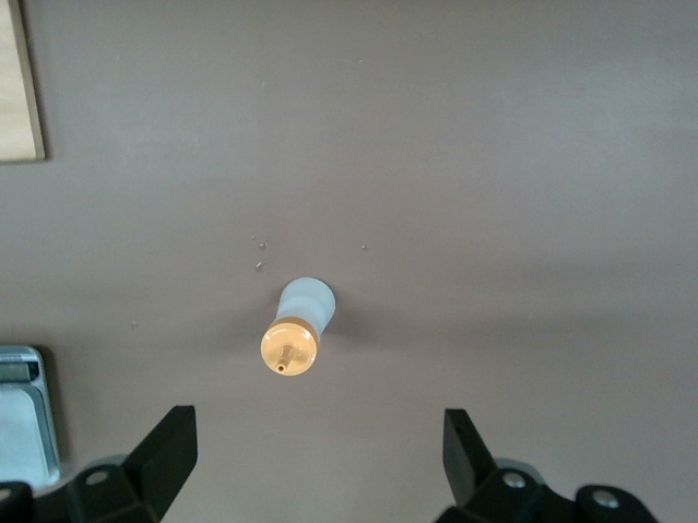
<question>Could you tell me how far apart pixel <167, 82> and the sauce bottle at <297, 327> really are?</question>
<answer>13.6 inches.</answer>
<question>What's the camera depth reading for the sauce bottle at <297, 327>?</question>
<answer>15.5 inches.</answer>
<question>What's the z-distance of pixel <308, 275> from the camera?</question>
<answer>21.5 inches.</answer>
<question>How much extra distance from the camera does pixel <140, 422> have compared with pixel <170, 486>?</question>
<answer>18.3 inches.</answer>
<question>What is the distance between the camera and pixel <532, 186>?</question>
<answer>20.4 inches.</answer>
